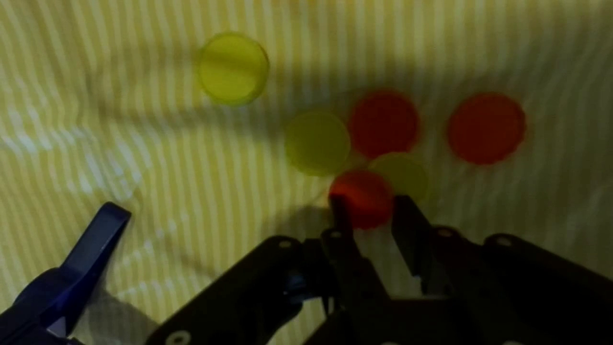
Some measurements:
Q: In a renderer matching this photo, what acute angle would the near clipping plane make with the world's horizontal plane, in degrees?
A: 18
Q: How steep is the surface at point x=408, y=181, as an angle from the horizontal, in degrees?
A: 6
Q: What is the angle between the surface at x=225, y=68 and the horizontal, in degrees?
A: 13
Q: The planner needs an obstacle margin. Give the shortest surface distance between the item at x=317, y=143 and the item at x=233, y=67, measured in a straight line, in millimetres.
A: 19
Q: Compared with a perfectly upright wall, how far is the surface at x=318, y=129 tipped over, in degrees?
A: 89
